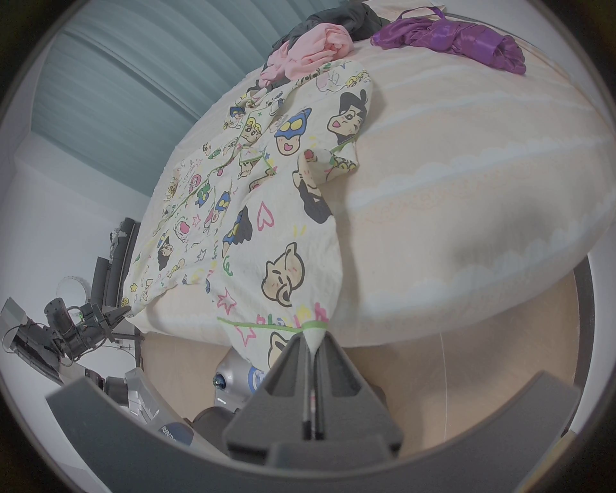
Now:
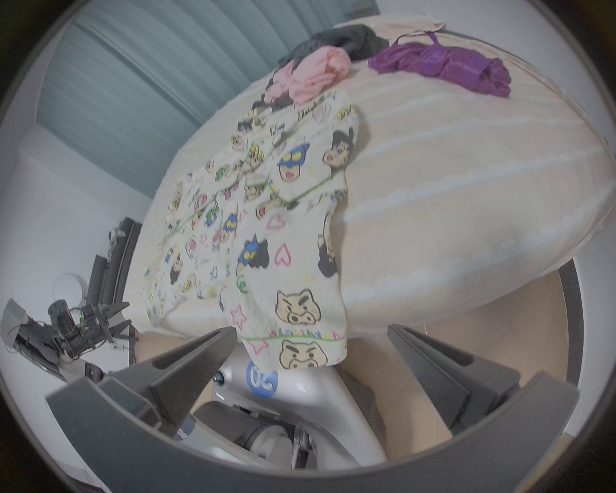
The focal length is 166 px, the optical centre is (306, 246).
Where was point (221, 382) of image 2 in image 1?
[223, 386]
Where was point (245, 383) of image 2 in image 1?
[247, 387]
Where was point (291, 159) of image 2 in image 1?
[289, 128]
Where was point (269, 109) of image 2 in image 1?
[264, 89]
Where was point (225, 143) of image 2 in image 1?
[220, 130]
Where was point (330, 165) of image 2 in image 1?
[337, 133]
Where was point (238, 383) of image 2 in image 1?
[240, 387]
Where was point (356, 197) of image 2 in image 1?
[373, 174]
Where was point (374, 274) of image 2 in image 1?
[407, 274]
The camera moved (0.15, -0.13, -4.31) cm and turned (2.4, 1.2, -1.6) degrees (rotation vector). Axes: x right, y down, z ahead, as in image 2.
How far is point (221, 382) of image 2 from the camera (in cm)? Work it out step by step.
In image 1: (223, 386)
Lens distortion: too large to triangulate
Depth by eye ≈ 34.3 cm
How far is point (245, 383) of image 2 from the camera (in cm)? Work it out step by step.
In image 1: (247, 387)
Lens distortion: too large to triangulate
Depth by eye ≈ 32.2 cm
